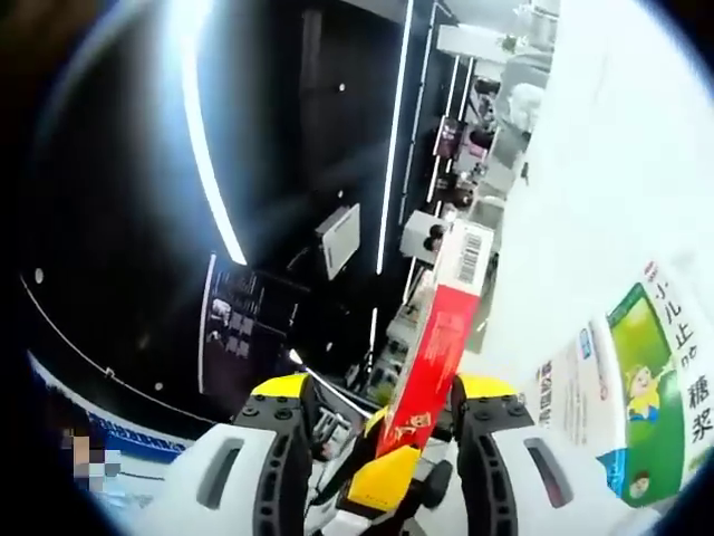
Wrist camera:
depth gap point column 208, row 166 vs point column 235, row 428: 1.13 meters
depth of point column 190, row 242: 1.47 meters
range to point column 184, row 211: 1.33 meters
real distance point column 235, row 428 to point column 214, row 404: 3.32 meters
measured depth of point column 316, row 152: 2.53 meters
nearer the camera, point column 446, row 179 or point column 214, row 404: point column 214, row 404
